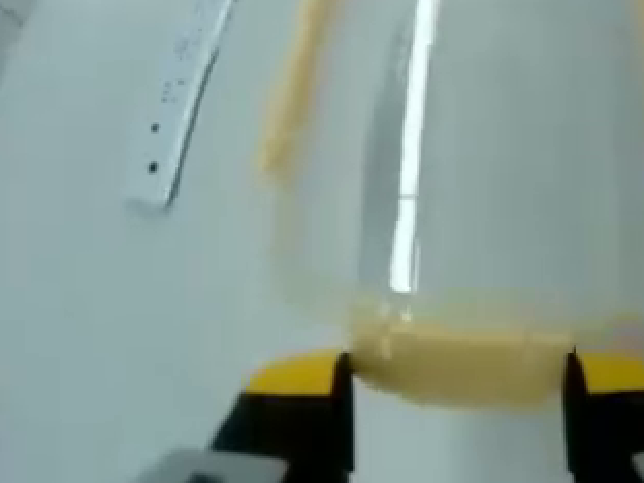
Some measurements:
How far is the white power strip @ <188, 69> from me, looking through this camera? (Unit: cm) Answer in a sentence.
Relative to the camera, the white power strip @ <188, 69> sits at a depth of 31.5 centimetres.
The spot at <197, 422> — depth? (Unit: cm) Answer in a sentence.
Seen from the camera, the spot at <197, 422> lies at a depth of 24.7 centimetres.
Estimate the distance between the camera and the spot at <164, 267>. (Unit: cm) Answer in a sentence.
The depth of the spot at <164, 267> is 28.0 centimetres.
